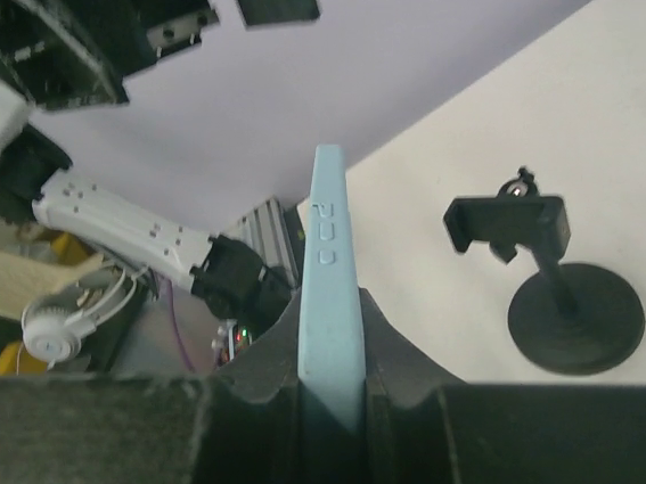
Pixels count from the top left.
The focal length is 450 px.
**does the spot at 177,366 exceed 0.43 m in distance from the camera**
Yep.

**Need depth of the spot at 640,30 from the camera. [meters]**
0.592 m from the camera.

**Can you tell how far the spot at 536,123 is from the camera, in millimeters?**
Approximately 592 mm.

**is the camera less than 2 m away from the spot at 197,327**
Yep.

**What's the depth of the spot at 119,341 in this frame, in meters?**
It's 0.827 m away.

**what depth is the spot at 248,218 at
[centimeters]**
Roughly 88.3 cm.

